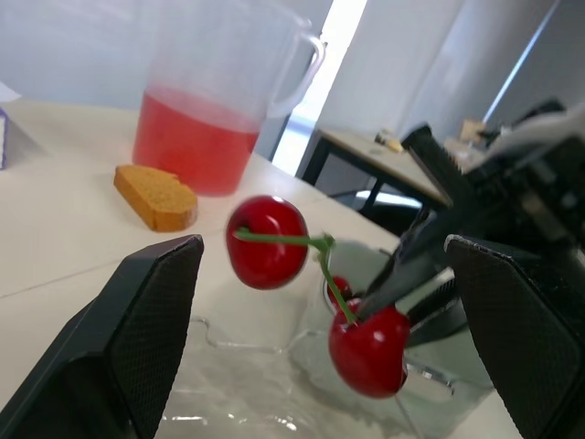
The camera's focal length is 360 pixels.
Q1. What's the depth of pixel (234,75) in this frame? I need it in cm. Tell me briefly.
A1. Pixel (234,75) lies at roughly 45.4 cm from the camera.

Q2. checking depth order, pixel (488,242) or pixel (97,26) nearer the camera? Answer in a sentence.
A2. When pixel (488,242) and pixel (97,26) are compared by distance to the camera, the closer is pixel (488,242).

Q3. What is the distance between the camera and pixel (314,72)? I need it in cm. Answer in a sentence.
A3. From the viewpoint of this photo, pixel (314,72) is 51.7 cm away.

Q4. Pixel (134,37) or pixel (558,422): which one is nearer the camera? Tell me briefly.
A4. Depth-wise, of pixel (134,37) and pixel (558,422), the nearer is pixel (558,422).

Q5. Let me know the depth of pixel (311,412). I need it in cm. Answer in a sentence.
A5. As far as I can tell, pixel (311,412) is 26.2 cm from the camera.

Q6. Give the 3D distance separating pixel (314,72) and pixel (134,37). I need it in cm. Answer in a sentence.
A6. The segment joining pixel (314,72) and pixel (134,37) has a length of 45.7 cm.

